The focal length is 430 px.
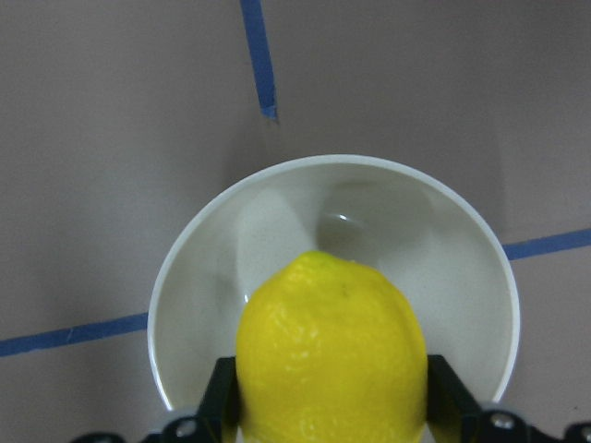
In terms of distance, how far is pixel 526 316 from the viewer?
25.0 cm

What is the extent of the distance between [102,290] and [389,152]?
0.578ft

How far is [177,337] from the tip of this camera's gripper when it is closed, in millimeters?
70

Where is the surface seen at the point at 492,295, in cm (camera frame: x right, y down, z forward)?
(8.4, 3.2, 18.4)

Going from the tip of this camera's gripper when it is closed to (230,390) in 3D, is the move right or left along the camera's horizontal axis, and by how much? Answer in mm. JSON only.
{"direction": "left", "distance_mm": 33}

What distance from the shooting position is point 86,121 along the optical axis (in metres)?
0.222

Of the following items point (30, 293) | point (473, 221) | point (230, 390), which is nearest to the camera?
point (230, 390)

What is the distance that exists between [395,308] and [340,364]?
3.2 centimetres

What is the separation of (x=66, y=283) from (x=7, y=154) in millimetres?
75

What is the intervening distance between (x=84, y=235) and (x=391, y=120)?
0.177 metres

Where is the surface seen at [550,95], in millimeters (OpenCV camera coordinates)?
(133, -66, 224)

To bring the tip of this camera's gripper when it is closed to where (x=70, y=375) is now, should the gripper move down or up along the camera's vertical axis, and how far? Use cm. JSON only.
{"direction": "down", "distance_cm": 3.3}

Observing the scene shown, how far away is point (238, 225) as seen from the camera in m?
0.210

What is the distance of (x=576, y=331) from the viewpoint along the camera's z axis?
9.94 inches

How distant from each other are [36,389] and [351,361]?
0.214 meters

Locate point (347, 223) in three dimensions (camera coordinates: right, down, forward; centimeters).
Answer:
(2.8, 0.1, 23.6)

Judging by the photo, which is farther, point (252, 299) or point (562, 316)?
point (562, 316)

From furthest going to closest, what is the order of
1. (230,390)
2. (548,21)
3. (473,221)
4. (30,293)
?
(30,293)
(548,21)
(473,221)
(230,390)

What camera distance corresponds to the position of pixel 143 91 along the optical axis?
22.0 centimetres

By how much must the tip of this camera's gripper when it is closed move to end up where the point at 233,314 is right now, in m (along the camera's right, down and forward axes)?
(-0.046, -0.008, 0.071)

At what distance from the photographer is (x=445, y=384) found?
129mm

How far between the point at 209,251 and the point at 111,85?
0.333 feet

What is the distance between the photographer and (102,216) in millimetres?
233

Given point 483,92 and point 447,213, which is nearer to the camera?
point 447,213

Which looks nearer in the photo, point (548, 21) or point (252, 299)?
point (252, 299)

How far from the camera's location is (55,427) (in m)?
0.259

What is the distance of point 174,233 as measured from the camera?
0.236 meters
